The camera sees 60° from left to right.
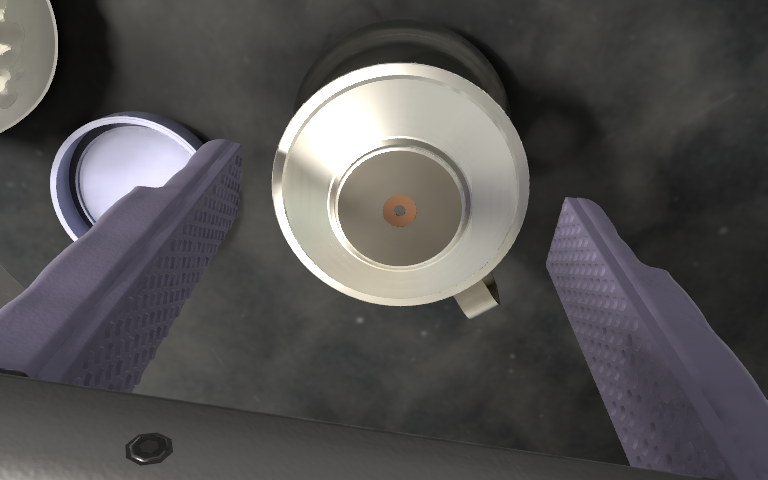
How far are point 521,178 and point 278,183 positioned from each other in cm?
7.8

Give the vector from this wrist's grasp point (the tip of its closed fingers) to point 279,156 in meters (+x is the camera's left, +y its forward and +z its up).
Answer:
(0.038, 0.007, 0.016)

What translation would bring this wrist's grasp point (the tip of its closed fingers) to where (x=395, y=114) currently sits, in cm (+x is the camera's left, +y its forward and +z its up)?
(0.1, -0.8, 2.7)

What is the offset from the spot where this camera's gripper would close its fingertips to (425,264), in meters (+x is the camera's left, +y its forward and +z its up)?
(-0.009, 0.008, -0.018)

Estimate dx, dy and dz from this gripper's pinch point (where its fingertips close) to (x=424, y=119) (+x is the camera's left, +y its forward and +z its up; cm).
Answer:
(-0.7, -0.8, 2.5)

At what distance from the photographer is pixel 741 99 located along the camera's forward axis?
293 millimetres

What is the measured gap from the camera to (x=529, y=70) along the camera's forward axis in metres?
0.29

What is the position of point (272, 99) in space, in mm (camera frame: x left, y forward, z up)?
(50, 299, 62)

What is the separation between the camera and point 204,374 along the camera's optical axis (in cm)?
36.0

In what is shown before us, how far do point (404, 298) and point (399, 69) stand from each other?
7.8 centimetres

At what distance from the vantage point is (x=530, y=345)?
13.65 inches

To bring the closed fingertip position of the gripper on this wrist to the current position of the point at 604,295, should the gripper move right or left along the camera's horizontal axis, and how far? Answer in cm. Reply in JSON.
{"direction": "right", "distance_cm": 4.8}

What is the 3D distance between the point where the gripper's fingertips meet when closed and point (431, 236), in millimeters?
14

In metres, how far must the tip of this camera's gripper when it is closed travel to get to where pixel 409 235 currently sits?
0.01

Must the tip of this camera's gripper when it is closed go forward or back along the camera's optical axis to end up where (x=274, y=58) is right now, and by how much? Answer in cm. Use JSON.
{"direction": "forward", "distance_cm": 8.3}

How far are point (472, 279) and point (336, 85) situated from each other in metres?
0.08

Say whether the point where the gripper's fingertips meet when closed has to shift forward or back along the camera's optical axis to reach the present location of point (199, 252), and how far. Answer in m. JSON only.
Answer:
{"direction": "back", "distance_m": 0.043}

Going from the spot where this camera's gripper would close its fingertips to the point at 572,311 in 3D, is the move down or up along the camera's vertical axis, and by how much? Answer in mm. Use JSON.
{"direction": "down", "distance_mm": 30}

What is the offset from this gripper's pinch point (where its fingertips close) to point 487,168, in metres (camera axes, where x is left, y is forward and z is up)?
(-0.027, -0.001, 0.011)

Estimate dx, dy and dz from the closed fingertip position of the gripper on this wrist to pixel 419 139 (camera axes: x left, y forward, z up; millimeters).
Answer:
(-6, -8, 19)
